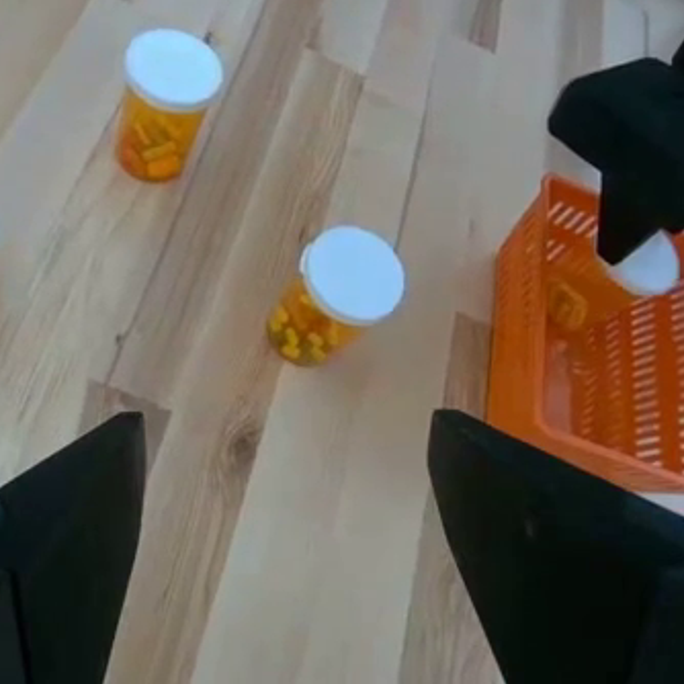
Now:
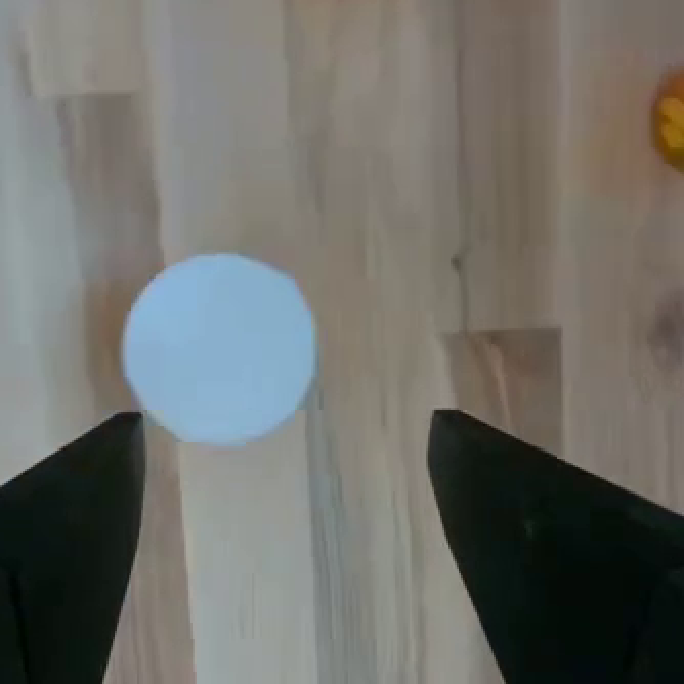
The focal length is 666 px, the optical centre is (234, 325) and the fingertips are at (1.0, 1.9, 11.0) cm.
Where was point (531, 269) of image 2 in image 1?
[166, 366]
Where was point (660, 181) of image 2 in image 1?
[264, 349]
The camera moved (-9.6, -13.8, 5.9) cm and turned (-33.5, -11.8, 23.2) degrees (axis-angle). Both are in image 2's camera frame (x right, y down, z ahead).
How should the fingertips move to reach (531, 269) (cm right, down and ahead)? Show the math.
Same point in image 1: (166, 366)
Lens distortion: small
Without the rotation = (166, 366) rotated by (33.5, 11.8, -23.2) degrees = (241, -50)
Parallax in y = -50 − 269 = -319 px
Pixels from centre = -50 − 325 = -375 px
Depth = (focal length × move down − pixels from centre × move ahead) ÷ parallax = (666 × (-13.8) − (-375) × 5.9) ÷ (-319) = (-9190.8 − (-2212.5)) ÷ (-319) = -6978.3 ÷ (-319) = 21.9 cm
Right of the camera = (x − centre x) × depth ÷ focal length = (531 − 234) × 21.9 ÷ 666 = 9.8 cm
Down from the camera = (y − centre y) × depth ÷ focal length = (269 − 325) × 21.9 ÷ 666 = -1.8 cm
Offset = (right, down, depth) − fingertips = (9.8, -1.8, 21.9) − (1.0, 1.9, 11.0) = (8.8, -3.7, 10.9) cm
Between the fingers? no
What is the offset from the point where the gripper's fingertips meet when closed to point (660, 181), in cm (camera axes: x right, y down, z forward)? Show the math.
Same point in image 1: (264, 349)
Lens distortion: small
Without the rotation = (264, 349) rotated by (33.5, 11.8, -23.2) degrees = (340, -129)
Parallax in x = 340 − 660 = -320 px
Pixels from centre = 340 − 234 = 106 px
Depth = (focal length × move right − pixels from centre × move ahead) ÷ parallax = (666 × (-9.6) − 106 × 5.9) ÷ (-320) = (-6393.6 − 625.4) ÷ (-320) = -7019 ÷ (-320) = 21.9 cm
Right of the camera ≈ 14.2 cm
Down from the camera ≈ -4.8 cm
Offset = (right, down, depth) − fingertips = (14.2, -4.8, 21.9) − (1.0, 1.9, 11.0) = (13.2, -6.7, 10.9) cm
Between the fingers? no
